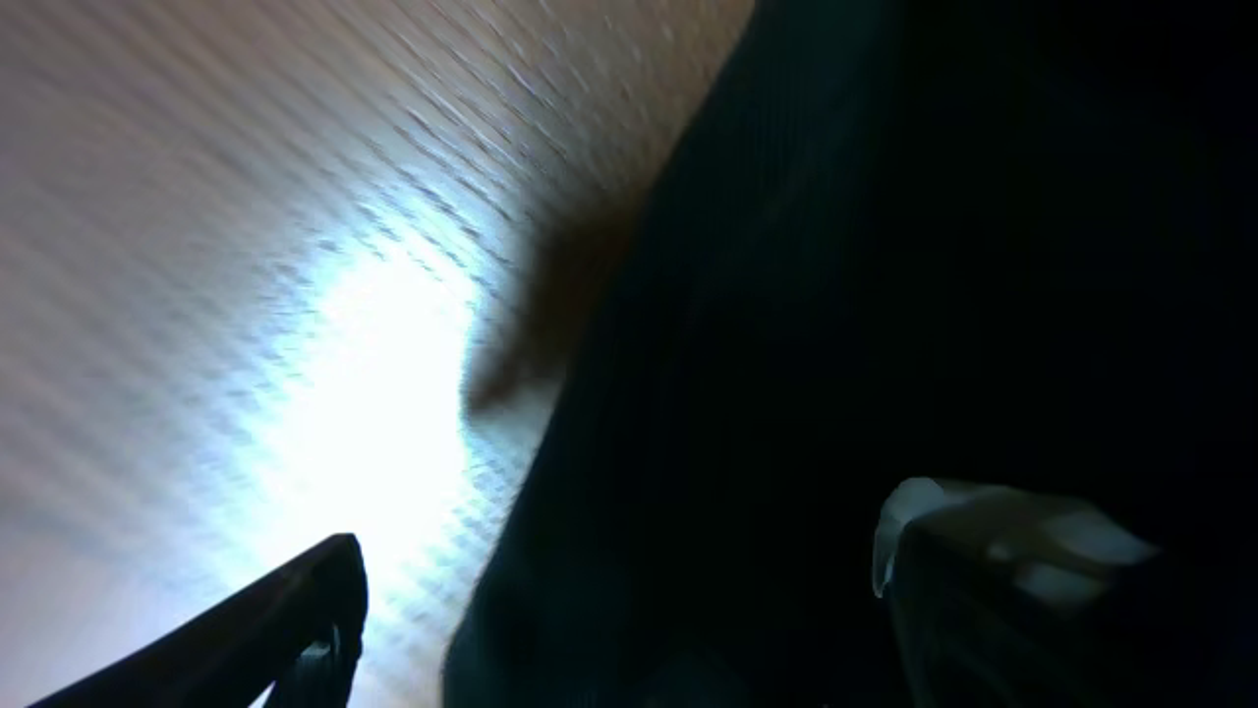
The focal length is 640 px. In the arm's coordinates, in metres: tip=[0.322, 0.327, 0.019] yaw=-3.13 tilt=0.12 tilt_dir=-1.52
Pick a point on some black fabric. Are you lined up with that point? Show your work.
Black fabric: pixel (932, 286)
Where the gripper would land: (623, 495)
Error right in the image ≈ 0.051 m
Error up in the image ≈ 0.040 m
Image right, in the arm's axes = (cos(yaw), sin(yaw)) = (cos(-3.13), sin(-3.13)) = (-1.000, -0.012)
Image up, in the arm's axes = (-sin(yaw), cos(yaw)) = (0.012, -1.000)
Move = error right × image right + error up × image up = 0.051 × (-1.000, -0.012) + 0.040 × (0.012, -1.000) = (-0.051, -0.041) m
New position = tip + move = (0.322, 0.327) + (-0.051, -0.041) = (0.271, 0.286) m
Length of the move = √((-0.051)² + (-0.041)²) = 0.065 m
Lined up (within 0.02 m)? 0.065 ≥ 0.02, so no
